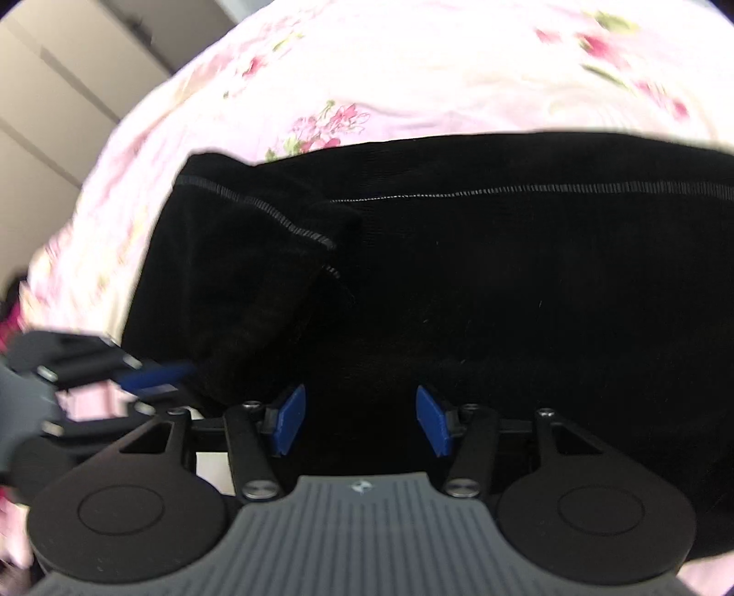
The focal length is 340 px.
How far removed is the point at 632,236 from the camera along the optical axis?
0.17 metres

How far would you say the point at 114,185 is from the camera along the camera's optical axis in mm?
664

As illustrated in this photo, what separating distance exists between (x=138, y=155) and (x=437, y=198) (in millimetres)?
773

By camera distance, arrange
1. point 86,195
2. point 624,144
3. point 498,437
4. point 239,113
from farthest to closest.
1. point 86,195
2. point 239,113
3. point 624,144
4. point 498,437

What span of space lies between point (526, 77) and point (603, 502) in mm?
365

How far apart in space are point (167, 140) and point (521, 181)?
0.72 m

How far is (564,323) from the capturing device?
175 mm

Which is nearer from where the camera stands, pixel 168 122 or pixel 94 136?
pixel 168 122

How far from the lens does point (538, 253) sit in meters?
0.20

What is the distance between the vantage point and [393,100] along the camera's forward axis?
33.0 centimetres

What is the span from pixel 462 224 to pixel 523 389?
117mm

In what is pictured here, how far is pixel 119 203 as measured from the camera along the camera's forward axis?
61.1cm

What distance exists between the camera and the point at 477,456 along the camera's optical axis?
6.9cm

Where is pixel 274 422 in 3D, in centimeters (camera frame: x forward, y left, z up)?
(9.2, 2.6, -3.2)

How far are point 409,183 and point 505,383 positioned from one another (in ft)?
0.53

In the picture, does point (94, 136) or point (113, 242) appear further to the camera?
point (94, 136)

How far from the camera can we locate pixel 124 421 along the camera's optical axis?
154mm

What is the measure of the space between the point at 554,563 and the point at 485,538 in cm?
1.2

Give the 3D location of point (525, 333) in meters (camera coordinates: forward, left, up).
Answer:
(0.184, -0.093, -0.013)

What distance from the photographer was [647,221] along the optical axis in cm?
16.4

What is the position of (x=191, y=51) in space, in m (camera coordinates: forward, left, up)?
(1.869, 1.356, 2.042)

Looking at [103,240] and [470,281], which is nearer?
[470,281]

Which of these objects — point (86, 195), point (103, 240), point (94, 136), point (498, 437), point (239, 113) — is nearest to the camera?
point (498, 437)
